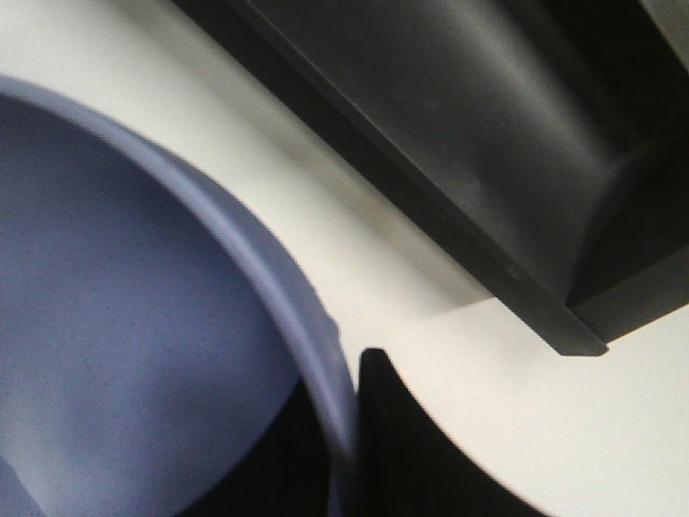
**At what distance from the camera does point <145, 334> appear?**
0.15 m

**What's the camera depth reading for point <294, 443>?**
0.08 m

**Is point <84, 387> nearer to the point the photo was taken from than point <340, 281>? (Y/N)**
Y

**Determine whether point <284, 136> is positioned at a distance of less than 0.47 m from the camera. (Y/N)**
Y

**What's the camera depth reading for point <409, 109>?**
0.30 m

